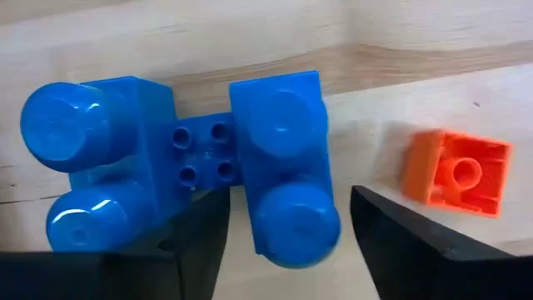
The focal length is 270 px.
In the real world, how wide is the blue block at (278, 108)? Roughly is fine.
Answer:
28 mm
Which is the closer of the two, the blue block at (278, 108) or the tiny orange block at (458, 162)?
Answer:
The blue block
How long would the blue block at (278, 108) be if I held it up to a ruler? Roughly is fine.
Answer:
57 mm
